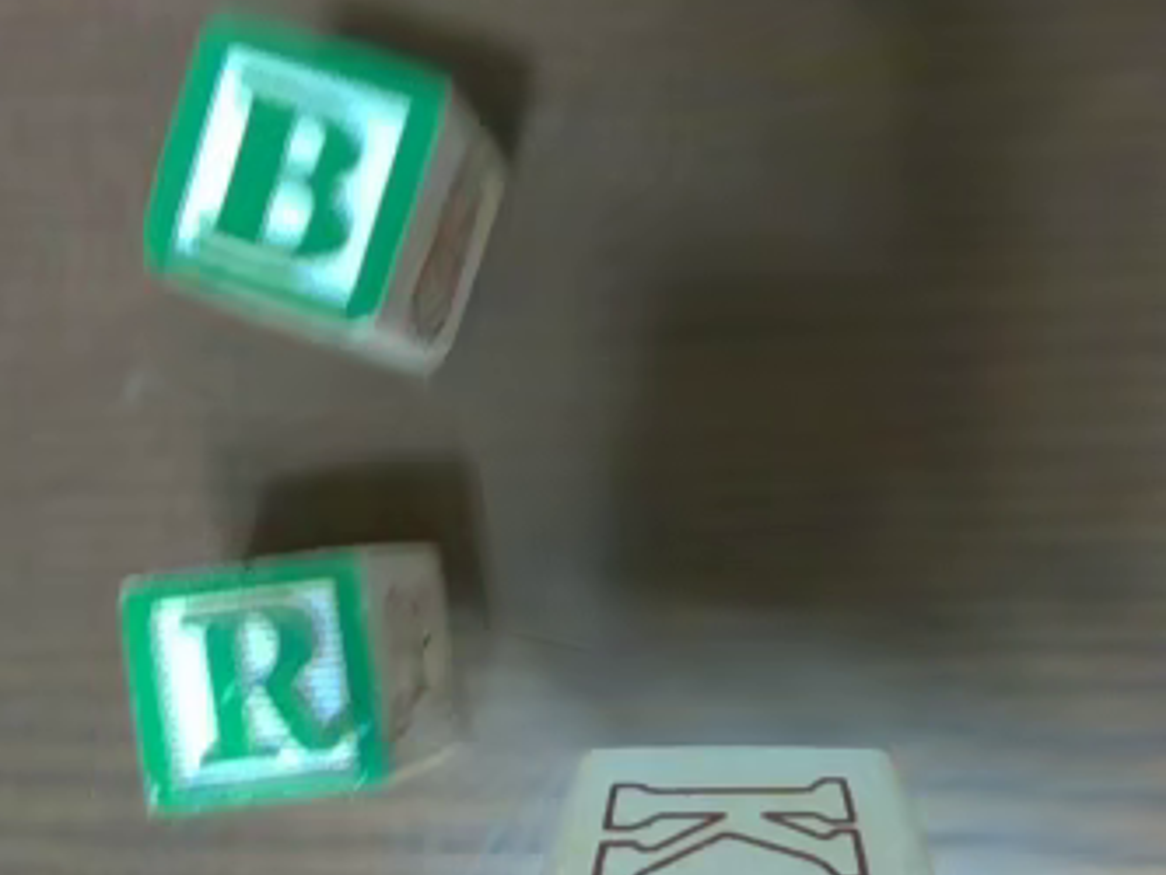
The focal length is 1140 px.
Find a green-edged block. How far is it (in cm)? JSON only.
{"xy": [288, 652], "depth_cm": 13.4}
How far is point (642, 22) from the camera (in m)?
0.156
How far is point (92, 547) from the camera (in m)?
0.165
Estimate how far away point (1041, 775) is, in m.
0.159
